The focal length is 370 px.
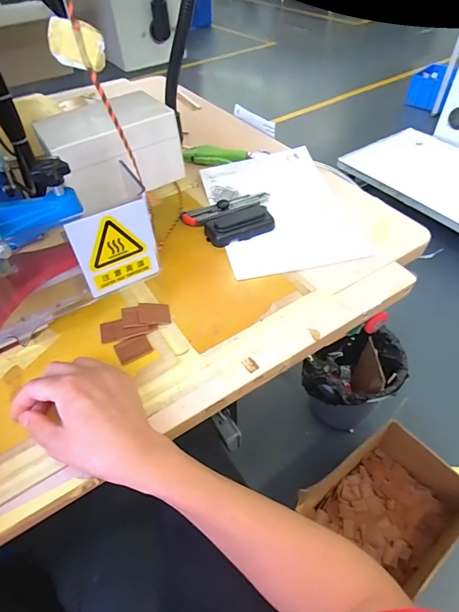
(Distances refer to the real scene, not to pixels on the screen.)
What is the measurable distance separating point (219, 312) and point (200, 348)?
60mm

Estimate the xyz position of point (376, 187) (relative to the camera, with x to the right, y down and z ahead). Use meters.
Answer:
(0.766, -0.618, 1.916)

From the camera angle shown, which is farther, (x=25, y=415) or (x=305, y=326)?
(x=305, y=326)

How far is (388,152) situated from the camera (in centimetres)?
210.7

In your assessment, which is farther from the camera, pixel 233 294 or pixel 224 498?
pixel 233 294

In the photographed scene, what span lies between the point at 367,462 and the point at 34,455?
0.965m

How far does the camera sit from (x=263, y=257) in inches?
21.49

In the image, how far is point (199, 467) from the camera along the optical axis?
0.338 m

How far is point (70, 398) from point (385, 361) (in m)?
0.936

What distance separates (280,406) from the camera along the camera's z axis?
1.224m

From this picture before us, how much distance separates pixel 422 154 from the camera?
6.822ft

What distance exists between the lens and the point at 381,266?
0.522m

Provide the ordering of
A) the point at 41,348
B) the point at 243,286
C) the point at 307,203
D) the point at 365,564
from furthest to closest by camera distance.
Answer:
the point at 307,203 > the point at 243,286 > the point at 41,348 > the point at 365,564

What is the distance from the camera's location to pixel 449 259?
1768 mm

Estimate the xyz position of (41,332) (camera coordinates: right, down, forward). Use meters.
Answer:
(-0.230, 0.032, 0.449)

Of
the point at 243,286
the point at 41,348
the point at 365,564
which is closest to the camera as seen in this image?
the point at 365,564

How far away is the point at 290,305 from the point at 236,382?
0.132 m

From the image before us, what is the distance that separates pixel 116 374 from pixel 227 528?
7.03 inches

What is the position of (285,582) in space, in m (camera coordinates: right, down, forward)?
(0.049, 0.240, 0.320)

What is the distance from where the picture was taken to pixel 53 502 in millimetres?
338

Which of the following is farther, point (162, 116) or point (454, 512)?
point (454, 512)

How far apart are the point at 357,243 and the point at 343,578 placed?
42.3 cm

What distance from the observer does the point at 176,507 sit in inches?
12.39
